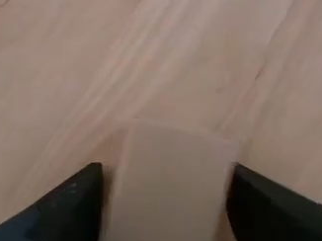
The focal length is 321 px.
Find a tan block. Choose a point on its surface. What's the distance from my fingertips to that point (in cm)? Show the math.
Where the fingertips would meet: pixel (160, 182), depth ≈ 11.0 cm
Tan block: pixel (164, 203), depth ≈ 9.3 cm
Ahead = object depth - fingertip depth = 9.3 - 11.0 = -1.7 cm
Right of the fingertips ≈ 0.0 cm
Down from the fingertips ≈ 0.3 cm
Distance = √(ahead² + right² + down²) = √((-1.7)² + 0.0² + 0.3²) = 1.7 cm
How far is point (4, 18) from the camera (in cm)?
11.2
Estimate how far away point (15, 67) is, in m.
0.111
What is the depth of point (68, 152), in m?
0.109
